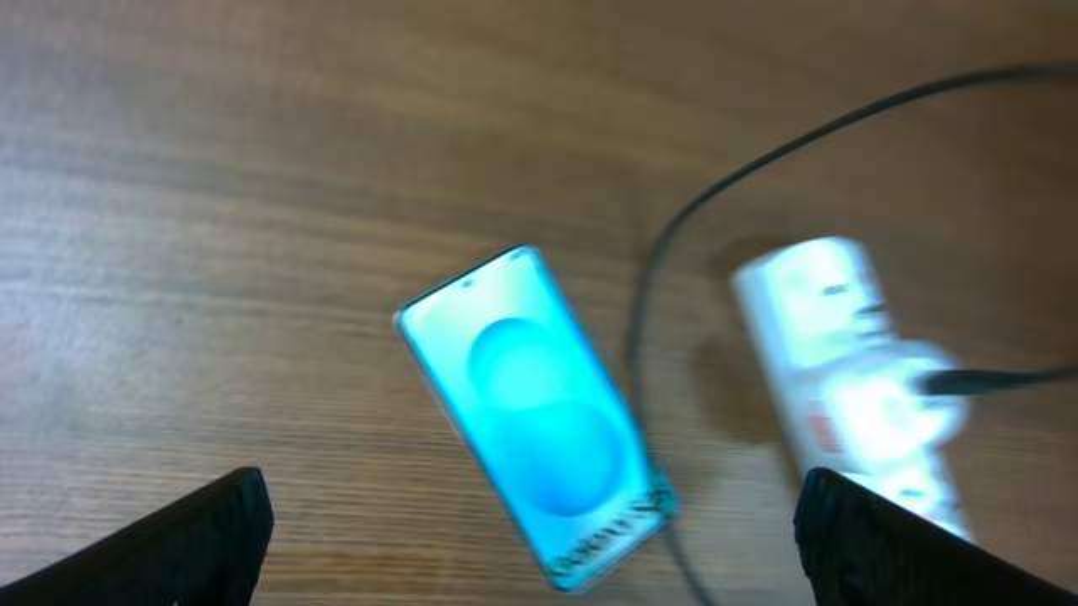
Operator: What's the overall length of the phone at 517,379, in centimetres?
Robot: 14.9 cm
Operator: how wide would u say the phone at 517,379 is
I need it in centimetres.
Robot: 7.0 cm
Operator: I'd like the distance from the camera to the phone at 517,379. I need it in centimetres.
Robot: 24.7 cm
